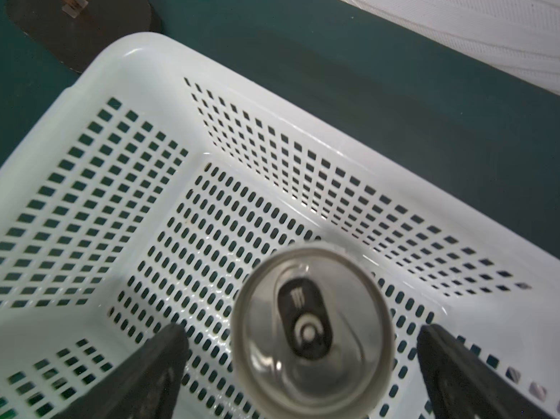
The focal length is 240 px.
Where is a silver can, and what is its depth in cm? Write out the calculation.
Pixel: (313, 328)
Edge pixels: (231, 334), (393, 330)
Apparent size = √((393 - 231)² + (334 - 330)²) = 162 px
Actual size ≈ 5.5 cm
Depth = focal length · actual size / apparent size = 240 · 5.5 / 162 = 8.1 cm
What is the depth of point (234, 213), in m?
0.246
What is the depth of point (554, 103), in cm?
24.5
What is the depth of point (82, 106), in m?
0.164
